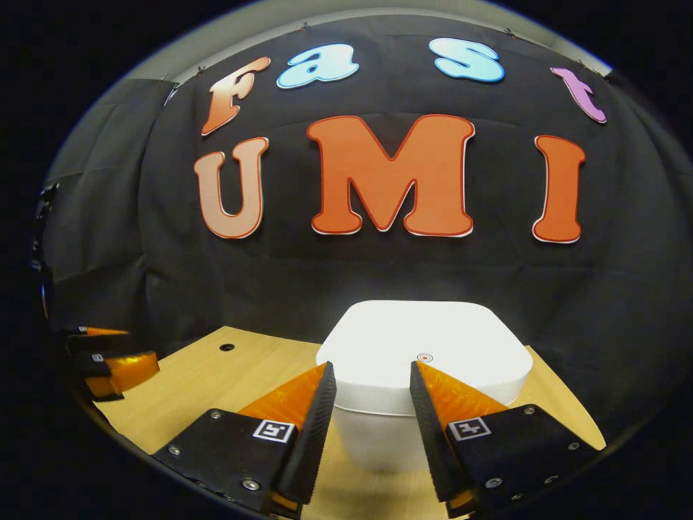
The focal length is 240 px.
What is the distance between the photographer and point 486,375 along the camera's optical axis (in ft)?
0.434

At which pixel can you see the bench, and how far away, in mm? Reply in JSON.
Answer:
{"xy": [223, 375], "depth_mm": 470}

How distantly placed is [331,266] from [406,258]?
0.178m

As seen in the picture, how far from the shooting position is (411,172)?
1.368 ft

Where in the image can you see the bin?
(409, 412)

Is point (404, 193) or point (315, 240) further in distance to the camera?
point (315, 240)

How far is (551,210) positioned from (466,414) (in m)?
0.528

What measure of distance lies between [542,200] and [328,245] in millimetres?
510

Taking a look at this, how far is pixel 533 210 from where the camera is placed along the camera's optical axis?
1.205ft

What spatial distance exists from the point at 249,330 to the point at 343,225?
1.791 feet

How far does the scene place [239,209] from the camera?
563 millimetres

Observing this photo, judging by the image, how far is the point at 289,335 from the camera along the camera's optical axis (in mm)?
680

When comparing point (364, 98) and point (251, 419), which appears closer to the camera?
point (251, 419)

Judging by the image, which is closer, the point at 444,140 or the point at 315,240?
the point at 444,140

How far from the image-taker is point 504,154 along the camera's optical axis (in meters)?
0.348

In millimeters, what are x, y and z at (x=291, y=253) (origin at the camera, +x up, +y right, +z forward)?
(20, -139, 566)

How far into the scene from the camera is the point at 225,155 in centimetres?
51.6

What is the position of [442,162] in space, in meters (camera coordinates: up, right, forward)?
(0.222, 0.186, 0.392)

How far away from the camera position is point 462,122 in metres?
0.347
